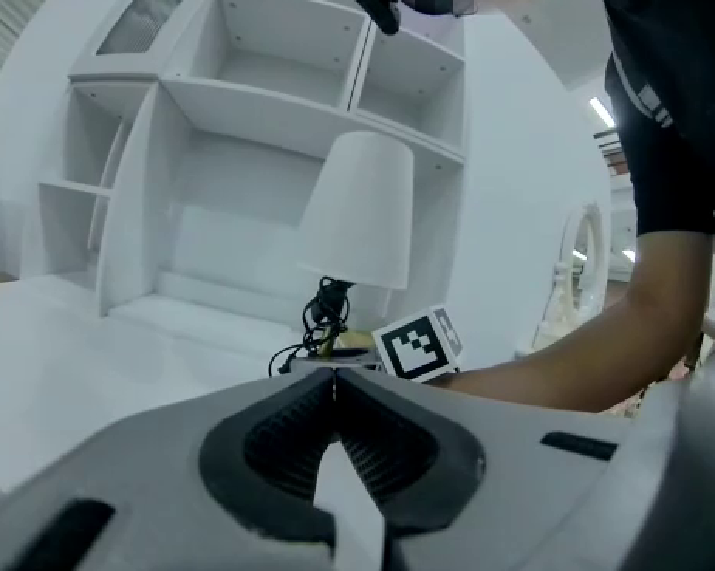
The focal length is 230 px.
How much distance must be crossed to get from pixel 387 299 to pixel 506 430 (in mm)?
656

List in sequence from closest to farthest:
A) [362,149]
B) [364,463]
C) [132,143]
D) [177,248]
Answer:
1. [364,463]
2. [362,149]
3. [132,143]
4. [177,248]

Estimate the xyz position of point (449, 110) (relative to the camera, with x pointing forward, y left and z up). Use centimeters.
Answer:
(48.9, -25.0, 44.1)

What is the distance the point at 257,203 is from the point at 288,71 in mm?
430

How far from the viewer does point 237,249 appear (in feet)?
1.914

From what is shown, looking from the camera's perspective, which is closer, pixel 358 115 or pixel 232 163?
pixel 358 115

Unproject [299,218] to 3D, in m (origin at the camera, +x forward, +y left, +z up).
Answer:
(0.617, 0.161, 0.185)

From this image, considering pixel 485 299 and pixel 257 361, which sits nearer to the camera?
pixel 257 361

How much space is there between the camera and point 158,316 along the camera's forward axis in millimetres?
407

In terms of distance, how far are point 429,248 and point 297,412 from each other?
521 millimetres

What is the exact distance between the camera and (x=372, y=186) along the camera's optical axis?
0.735ft

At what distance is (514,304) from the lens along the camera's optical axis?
87.4 centimetres

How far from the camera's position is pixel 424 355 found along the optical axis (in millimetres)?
215

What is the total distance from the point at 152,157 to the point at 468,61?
2.630 feet

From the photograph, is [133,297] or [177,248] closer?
[133,297]

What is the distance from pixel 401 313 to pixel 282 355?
325mm

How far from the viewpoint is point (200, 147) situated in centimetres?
49.5

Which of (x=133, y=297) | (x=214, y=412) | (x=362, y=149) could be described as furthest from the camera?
(x=133, y=297)

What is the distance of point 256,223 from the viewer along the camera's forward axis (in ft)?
1.920

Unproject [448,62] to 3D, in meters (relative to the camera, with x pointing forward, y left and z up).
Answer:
(0.432, -0.255, 0.564)

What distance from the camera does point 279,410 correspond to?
7.1cm

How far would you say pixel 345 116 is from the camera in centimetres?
36.1

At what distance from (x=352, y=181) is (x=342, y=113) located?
24.7 cm
